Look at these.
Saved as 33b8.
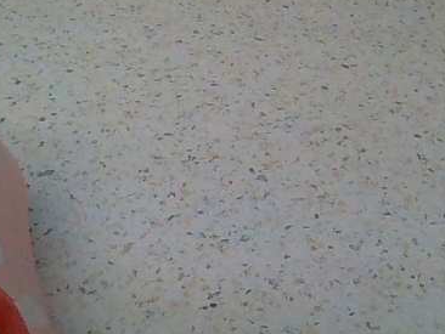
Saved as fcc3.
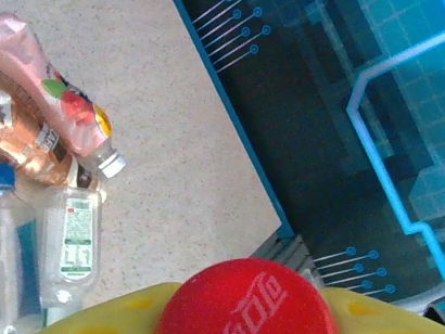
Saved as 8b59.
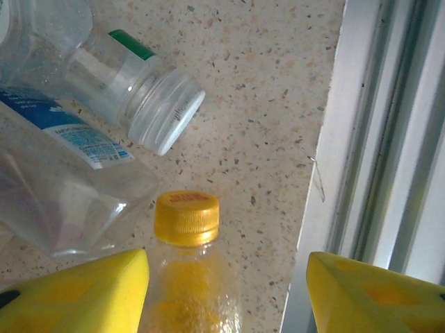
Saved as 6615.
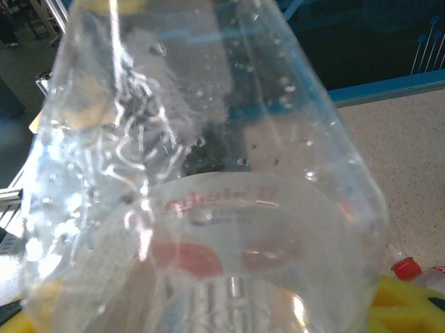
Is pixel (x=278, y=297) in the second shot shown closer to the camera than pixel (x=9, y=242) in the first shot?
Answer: yep
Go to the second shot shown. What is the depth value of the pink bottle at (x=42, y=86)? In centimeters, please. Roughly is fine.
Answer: 45 centimetres
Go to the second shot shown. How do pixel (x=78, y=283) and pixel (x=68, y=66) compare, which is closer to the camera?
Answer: pixel (x=78, y=283)
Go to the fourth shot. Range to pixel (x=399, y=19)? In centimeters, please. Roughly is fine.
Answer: 64 centimetres
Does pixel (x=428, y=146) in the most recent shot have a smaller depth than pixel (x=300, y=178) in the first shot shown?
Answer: nope
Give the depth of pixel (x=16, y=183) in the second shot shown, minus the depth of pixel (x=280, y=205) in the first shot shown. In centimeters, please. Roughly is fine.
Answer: 24 centimetres
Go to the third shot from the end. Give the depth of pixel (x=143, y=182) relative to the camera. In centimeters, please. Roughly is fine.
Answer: 59 centimetres
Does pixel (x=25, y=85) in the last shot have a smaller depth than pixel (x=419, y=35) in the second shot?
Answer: nope
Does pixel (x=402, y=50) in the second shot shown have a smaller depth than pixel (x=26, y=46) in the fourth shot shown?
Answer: yep
